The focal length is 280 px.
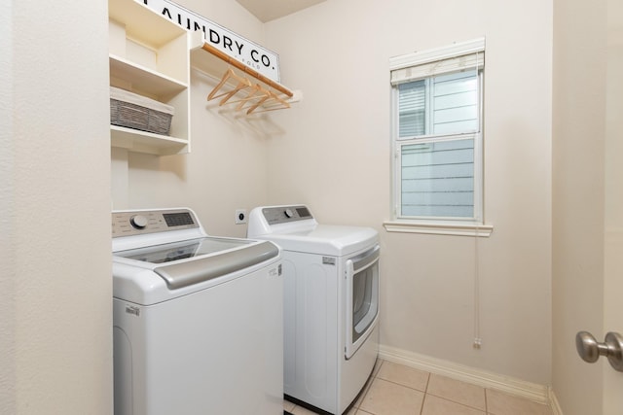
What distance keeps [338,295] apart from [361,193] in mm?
914

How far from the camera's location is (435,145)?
76.7 inches

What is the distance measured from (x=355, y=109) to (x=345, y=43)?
1.75 feet

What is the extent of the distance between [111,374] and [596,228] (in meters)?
1.65

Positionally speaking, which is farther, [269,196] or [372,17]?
[269,196]

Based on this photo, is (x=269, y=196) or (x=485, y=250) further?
(x=269, y=196)

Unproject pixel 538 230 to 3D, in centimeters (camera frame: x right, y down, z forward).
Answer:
(135, 14, 164)

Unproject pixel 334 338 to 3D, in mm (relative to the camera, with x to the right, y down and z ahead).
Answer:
(120, 691, 1449)

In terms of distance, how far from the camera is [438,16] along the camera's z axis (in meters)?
1.83

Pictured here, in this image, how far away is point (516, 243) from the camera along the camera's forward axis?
5.53ft

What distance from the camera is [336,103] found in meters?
2.19

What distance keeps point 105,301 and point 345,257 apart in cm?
101

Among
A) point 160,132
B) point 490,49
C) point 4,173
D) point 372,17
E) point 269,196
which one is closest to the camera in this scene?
point 4,173

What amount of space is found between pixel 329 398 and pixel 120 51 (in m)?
2.07

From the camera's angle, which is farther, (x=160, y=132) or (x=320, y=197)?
(x=320, y=197)

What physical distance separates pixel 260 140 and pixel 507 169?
73.4 inches

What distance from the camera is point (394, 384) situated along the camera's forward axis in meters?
1.79

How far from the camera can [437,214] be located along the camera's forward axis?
1.96 m

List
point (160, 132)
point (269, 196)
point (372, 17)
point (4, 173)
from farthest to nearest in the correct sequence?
point (269, 196), point (372, 17), point (160, 132), point (4, 173)

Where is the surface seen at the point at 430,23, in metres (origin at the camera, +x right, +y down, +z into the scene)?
(0.80, -1.24, 1.86)

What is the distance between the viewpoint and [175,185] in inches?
69.8

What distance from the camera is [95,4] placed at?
702 mm

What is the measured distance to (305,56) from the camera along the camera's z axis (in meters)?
2.32
